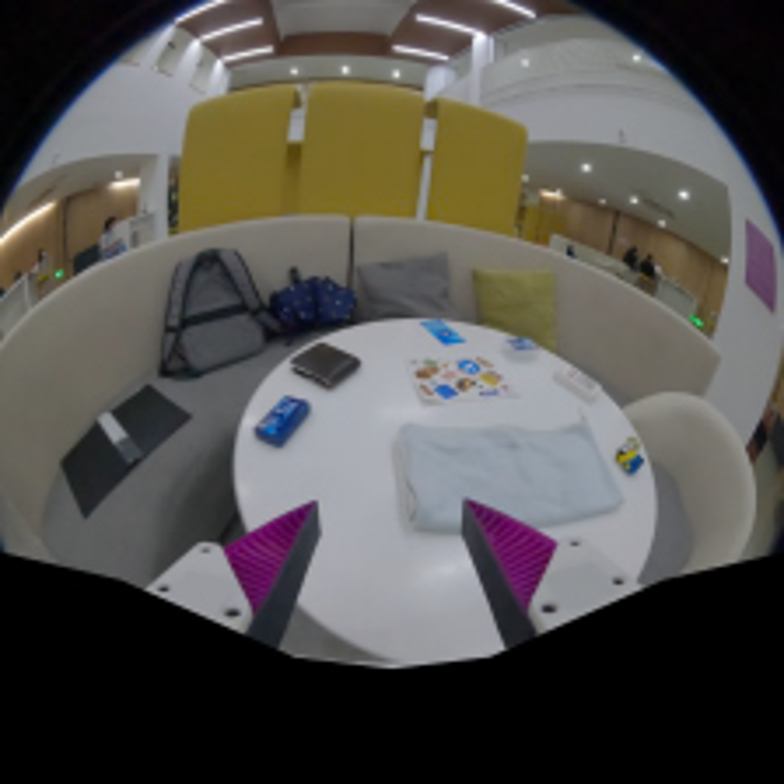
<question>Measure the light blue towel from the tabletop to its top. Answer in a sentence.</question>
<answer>In this pose, the height of the light blue towel is 0.031 m.</answer>
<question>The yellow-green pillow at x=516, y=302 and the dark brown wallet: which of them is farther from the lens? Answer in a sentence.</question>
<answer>Of the pair the yellow-green pillow at x=516, y=302 and the dark brown wallet, the one farther out is the yellow-green pillow.</answer>
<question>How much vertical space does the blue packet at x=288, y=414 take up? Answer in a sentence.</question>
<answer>As it sits, the blue packet at x=288, y=414 is 0.023 m tall.</answer>
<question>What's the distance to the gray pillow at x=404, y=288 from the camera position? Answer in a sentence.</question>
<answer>Measured from the camera, the gray pillow at x=404, y=288 is 1.236 m away.</answer>
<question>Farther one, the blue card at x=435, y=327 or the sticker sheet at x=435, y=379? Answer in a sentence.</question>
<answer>Of the blue card at x=435, y=327 and the sticker sheet at x=435, y=379, the more distant from the viewpoint is the blue card.</answer>
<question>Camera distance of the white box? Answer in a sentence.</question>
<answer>The depth of the white box is 0.641 m.</answer>
